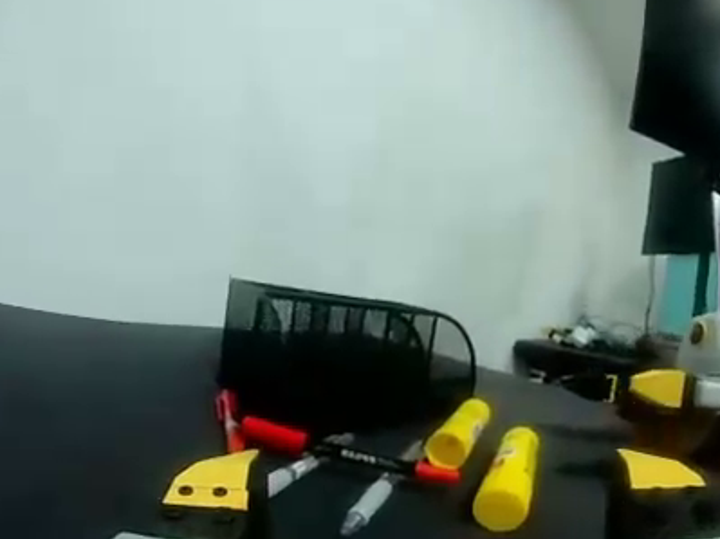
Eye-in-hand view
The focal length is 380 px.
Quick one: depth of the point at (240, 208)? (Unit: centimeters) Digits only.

62.5

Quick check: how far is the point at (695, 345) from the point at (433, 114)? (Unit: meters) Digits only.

0.785

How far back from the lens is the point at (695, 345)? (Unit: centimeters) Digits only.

25.0

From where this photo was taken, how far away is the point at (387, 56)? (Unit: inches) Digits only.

30.4

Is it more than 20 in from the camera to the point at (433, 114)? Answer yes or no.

yes

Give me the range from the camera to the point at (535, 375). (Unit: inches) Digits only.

49.3

